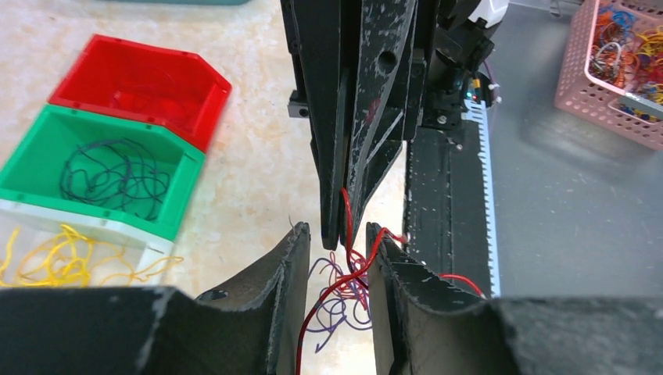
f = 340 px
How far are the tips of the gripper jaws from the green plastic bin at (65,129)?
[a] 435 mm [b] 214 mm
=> a
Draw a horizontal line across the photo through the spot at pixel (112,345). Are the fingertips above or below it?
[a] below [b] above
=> b
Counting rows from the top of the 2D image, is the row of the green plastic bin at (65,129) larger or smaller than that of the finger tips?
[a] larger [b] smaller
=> b
